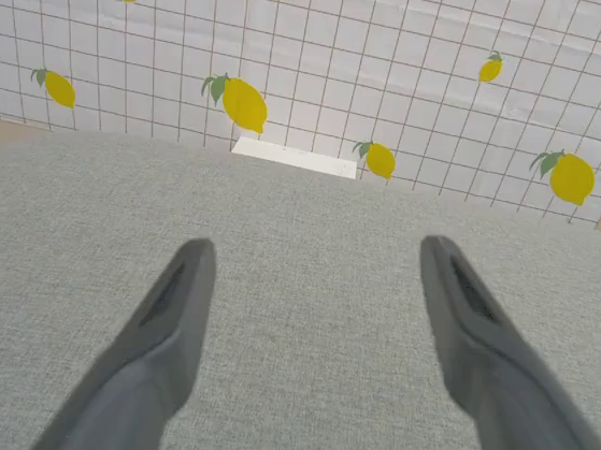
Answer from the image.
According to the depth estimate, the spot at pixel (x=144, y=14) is 0.792 m from the camera.
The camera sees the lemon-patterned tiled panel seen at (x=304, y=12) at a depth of 0.764 m.
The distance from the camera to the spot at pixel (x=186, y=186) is 0.366 m.
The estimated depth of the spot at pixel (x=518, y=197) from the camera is 0.868 m.
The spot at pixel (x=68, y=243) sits 0.297 m from the camera.
